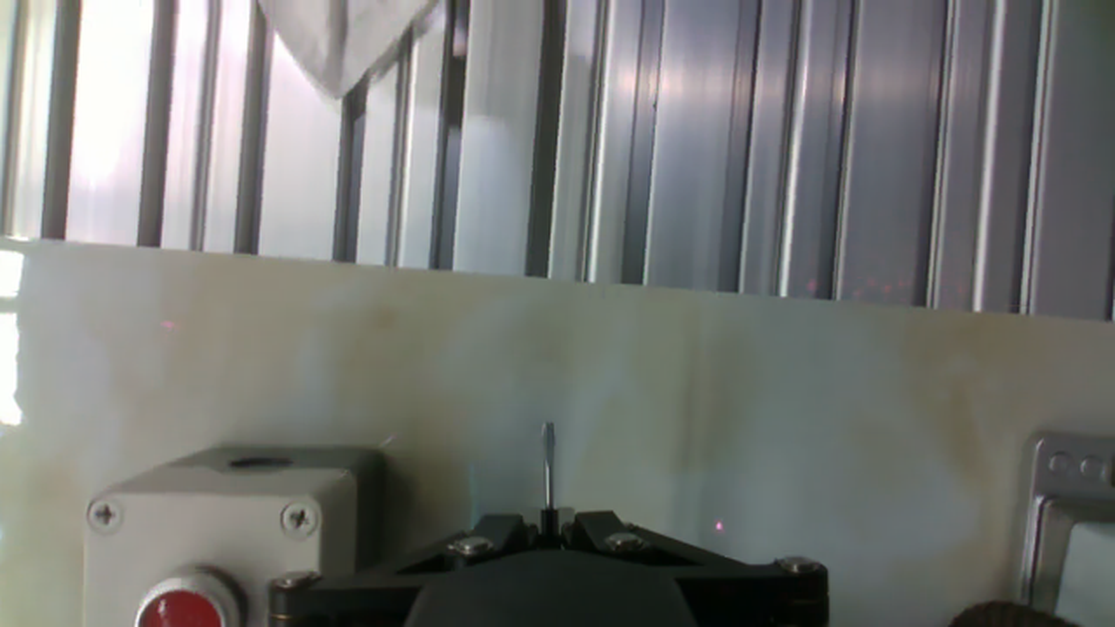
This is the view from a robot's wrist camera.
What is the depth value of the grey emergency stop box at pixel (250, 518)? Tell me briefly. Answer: Roughly 24.0 centimeters from the viewpoint.
